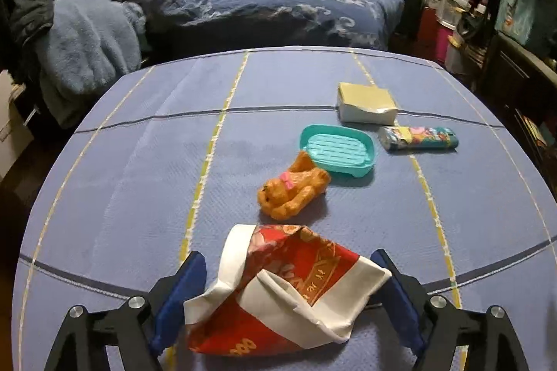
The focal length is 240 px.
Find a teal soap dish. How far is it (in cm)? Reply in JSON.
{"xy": [338, 150], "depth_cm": 15.9}
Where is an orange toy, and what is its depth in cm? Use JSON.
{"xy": [294, 190], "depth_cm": 12.6}
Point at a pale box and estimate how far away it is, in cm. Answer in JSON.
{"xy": [367, 103], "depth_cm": 18.0}
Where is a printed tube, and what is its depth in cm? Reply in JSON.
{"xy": [419, 140], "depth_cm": 16.7}
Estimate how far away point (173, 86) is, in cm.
24.7
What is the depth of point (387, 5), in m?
0.48
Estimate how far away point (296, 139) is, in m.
0.18
